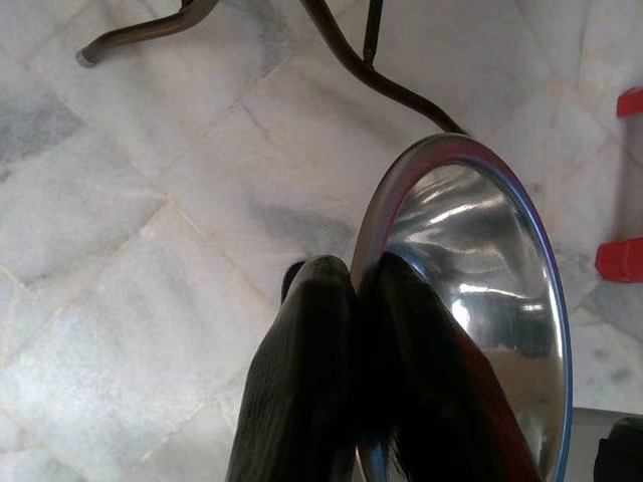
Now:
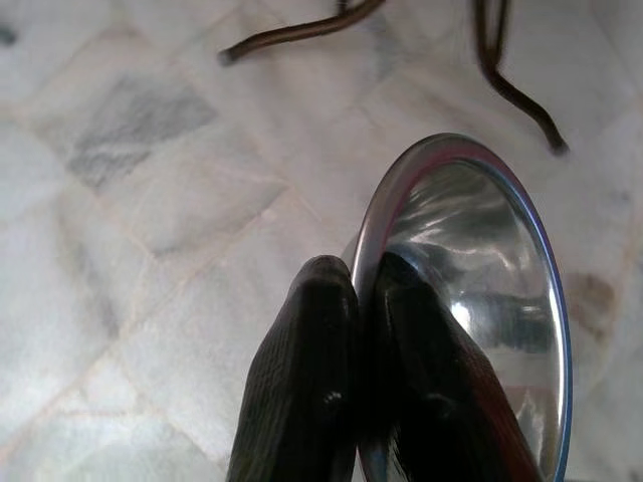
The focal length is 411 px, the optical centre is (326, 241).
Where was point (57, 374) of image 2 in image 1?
out of view
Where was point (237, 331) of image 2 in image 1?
[120, 358]
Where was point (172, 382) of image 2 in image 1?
[54, 414]
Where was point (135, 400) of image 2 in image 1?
[15, 437]
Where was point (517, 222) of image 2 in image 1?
moved
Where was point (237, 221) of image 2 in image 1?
[112, 242]
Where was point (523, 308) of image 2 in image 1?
moved
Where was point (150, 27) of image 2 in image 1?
out of view
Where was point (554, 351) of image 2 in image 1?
moved
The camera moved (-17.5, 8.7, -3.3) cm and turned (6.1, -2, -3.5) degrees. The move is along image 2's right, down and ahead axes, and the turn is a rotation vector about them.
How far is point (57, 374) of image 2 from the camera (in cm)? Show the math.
Match in image 1: out of view, so can't triangulate
Depth by eye ≈ 64.6 cm
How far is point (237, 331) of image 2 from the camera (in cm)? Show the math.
Match in image 1: (120, 358)
Lens distortion: small
Corrected for the turn = (120, 358) rotated by (-6.1, 2, 3.5) degrees = (123, 392)
Shift in x = 123 - 237 = -114 px
Pixels from centre = 123 - 326 = -203 px
Depth = (focal length × move right - pixels from centre × move ahead) / shift = (411 × (-17.5) - (-203) × (-3.3)) / (-114) = (-7192.5 - 669.9) / (-114) = -7862.4 / (-114) = 69.0 cm
